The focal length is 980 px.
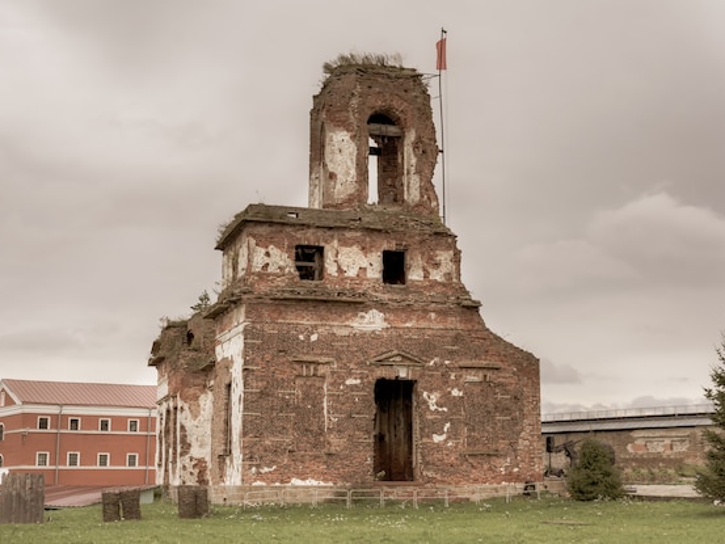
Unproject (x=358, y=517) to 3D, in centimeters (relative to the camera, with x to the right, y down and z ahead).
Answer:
(-9, 587, 2335)

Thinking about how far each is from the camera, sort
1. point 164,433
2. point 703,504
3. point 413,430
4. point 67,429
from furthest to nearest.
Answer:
1. point 67,429
2. point 164,433
3. point 413,430
4. point 703,504

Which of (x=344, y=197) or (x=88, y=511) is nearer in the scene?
(x=88, y=511)

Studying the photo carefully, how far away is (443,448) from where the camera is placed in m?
29.0

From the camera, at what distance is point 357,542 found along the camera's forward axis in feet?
55.3

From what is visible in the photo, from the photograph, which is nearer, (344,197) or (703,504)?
(703,504)

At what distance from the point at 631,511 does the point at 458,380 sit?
796 cm

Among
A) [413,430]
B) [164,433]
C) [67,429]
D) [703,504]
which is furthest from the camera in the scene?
[67,429]

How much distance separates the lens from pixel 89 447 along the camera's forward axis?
63.3m

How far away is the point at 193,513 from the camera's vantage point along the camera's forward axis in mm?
23073

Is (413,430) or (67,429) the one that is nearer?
(413,430)

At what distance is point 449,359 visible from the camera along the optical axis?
29.7 m

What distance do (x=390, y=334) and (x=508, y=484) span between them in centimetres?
573

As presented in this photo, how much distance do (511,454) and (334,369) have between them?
6.09 metres

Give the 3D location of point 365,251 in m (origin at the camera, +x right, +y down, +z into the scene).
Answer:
(0.08, -0.64, 29.89)

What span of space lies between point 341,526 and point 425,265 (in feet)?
37.7

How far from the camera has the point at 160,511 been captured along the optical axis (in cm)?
2607

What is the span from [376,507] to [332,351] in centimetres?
485

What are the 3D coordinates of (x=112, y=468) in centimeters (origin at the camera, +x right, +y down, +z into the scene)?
(-1632, 1282, 6376)

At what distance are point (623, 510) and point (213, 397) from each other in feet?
48.8

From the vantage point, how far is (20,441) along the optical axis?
60.8m

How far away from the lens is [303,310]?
28785 millimetres

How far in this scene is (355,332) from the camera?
2910 centimetres
